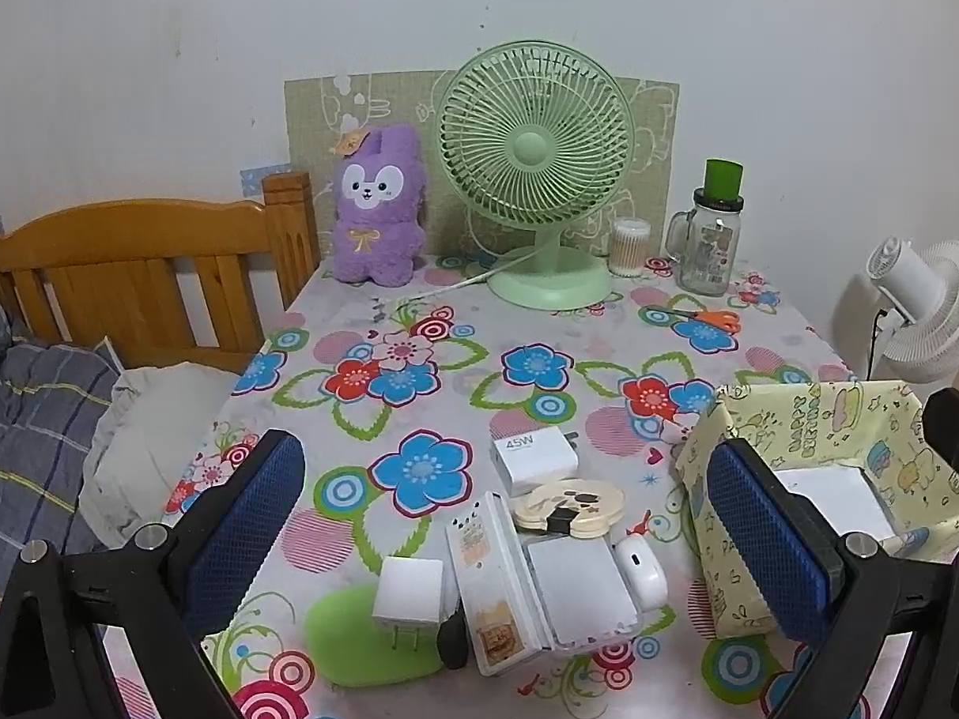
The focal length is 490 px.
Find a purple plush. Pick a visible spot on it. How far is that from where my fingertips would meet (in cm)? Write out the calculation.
Where the fingertips would meet: pixel (502, 422), depth ≈ 13.1 cm
Purple plush: pixel (378, 210), depth ≈ 62.9 cm
Ahead = object depth - fingertip depth = 62.9 - 13.1 = 49.8 cm
Right of the fingertips ≈ -16.7 cm
Down from the fingertips ≈ -14.8 cm
Distance = sqrt(ahead^2 + right^2 + down^2) = sqrt(49.8^2 + (-16.7)^2 + (-14.8)^2) = 54.6 cm
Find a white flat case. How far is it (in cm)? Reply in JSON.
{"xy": [578, 593], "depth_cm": 25.0}
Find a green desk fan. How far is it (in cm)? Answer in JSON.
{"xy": [538, 171], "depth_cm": 49.4}
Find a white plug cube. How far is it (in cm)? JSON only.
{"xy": [408, 597], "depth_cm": 24.3}
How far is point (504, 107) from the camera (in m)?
0.471
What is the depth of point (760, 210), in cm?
75.2
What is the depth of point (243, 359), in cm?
80.3
